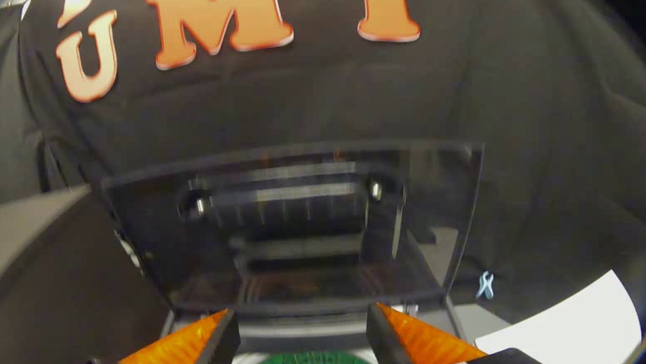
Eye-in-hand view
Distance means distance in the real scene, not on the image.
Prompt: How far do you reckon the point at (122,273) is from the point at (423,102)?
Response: 75.0 centimeters

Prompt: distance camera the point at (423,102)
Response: 64.9 centimeters

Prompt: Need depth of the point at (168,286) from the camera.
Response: 27.7 centimeters

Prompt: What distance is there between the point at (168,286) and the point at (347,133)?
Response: 56.2 centimeters

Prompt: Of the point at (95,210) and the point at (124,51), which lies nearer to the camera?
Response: The point at (95,210)

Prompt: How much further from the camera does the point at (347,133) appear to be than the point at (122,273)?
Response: 41.7 centimeters

